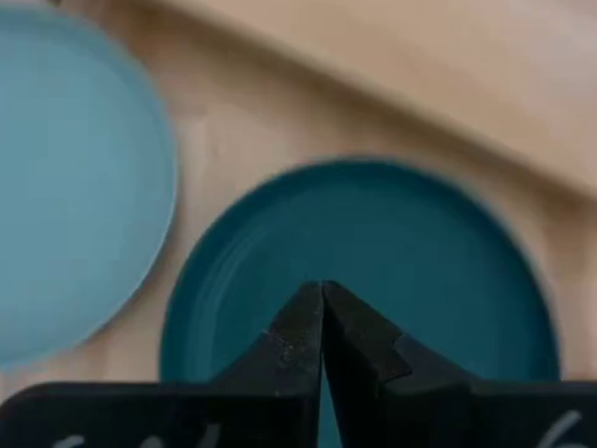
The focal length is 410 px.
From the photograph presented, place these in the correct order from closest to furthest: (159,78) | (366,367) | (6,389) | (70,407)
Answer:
(70,407)
(366,367)
(6,389)
(159,78)

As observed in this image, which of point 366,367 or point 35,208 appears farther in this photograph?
point 35,208

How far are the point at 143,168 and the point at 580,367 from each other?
10.78 inches

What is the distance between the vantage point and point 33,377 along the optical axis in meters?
0.193

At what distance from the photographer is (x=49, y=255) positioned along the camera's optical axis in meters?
0.202

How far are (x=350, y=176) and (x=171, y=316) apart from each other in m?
0.122

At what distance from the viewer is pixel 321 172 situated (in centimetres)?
22.5

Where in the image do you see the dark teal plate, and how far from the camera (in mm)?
[389,235], 232 mm

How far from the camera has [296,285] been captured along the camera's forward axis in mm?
220

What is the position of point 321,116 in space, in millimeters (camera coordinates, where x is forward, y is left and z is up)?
(237, -13, 63)

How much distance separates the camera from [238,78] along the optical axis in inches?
9.14

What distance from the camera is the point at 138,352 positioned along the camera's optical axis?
0.202m

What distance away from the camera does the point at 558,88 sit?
215 mm

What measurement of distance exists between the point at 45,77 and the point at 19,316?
126mm

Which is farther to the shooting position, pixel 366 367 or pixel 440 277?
pixel 440 277

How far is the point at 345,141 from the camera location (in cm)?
23.7

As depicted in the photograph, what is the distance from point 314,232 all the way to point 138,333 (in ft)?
0.346

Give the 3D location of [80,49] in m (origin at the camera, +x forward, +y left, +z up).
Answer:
(0.214, 0.118, 0.094)
